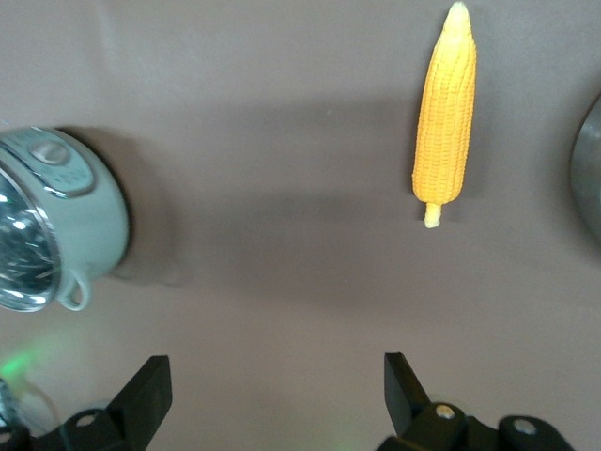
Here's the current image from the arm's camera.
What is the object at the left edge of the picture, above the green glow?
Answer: A pale blue-green, pot-like item
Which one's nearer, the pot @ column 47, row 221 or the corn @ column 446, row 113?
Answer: corn
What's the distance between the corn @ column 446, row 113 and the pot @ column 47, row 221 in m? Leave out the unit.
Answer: 0.458
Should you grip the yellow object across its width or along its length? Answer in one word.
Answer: Width
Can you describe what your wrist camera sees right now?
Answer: I see a plain grey surface with a yellow ear of corn in the upper right and a pale blue-green, pot-like item with a glassy front and a small handle on the left. A curved grey object is cut off at the right edge. My two black gripper fingers are visible at the bottom, and there is a green glow near the lower left.
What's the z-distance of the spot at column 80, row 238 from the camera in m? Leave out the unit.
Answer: 0.469
